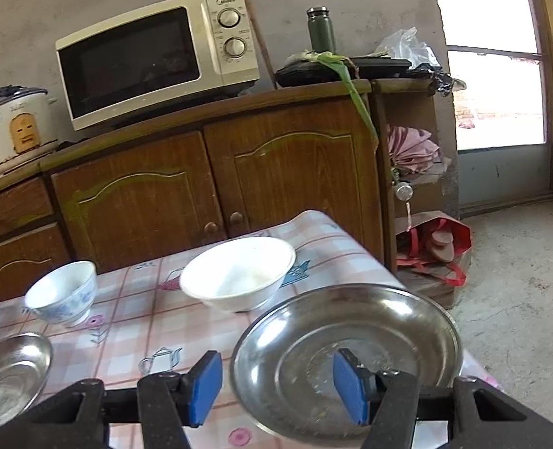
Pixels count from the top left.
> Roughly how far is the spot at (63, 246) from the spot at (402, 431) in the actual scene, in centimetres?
88 cm
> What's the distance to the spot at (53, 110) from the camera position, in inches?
40 in
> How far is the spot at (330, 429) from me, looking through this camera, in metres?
0.24 m
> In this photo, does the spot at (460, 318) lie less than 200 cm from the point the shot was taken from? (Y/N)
Y
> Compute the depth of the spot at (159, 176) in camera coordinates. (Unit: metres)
0.74 m
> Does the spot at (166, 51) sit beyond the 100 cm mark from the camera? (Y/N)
N
